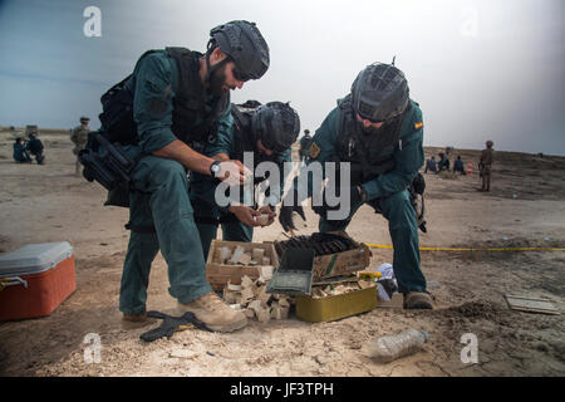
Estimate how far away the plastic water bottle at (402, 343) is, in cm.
219.3
